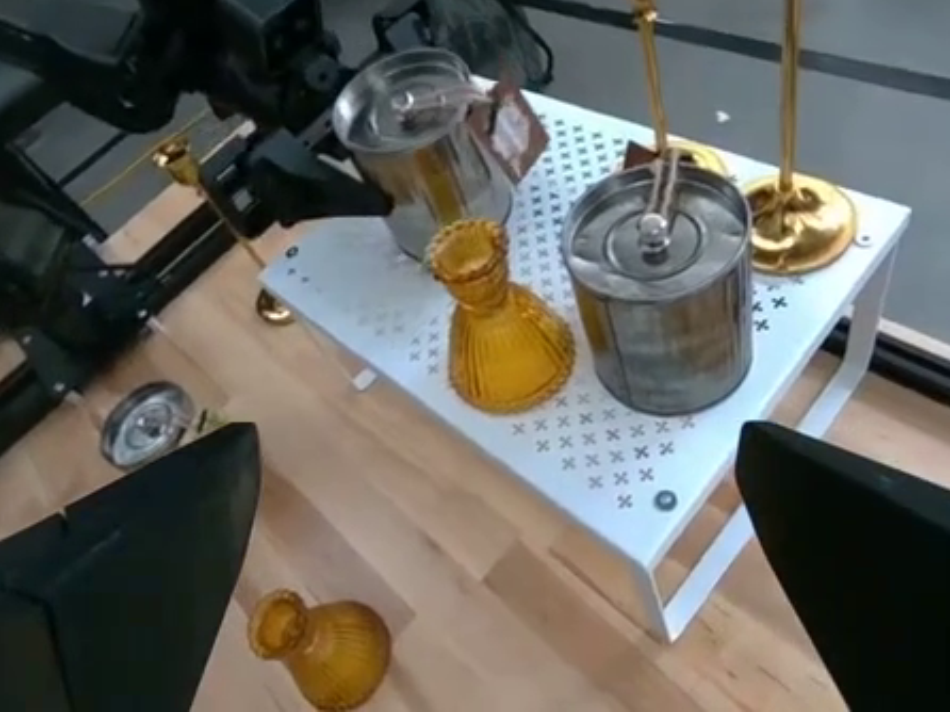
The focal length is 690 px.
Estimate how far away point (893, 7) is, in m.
1.923
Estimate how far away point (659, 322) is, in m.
0.274
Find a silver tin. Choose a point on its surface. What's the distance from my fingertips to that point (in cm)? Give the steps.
Where the fingertips would meet: at (512, 448), depth ~ 10.9 cm
Silver tin: at (663, 305), depth ~ 26.6 cm
Ahead = object depth - fingertip depth = 26.6 - 10.9 = 15.7 cm
Right of the fingertips ~ 7.4 cm
Down from the fingertips ~ -2.8 cm
Total distance = sqrt(ahead**2 + right**2 + down**2) = sqrt(15.7**2 + 7.4**2 + (-2.8)**2) = 17.6 cm
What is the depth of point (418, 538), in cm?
50.1
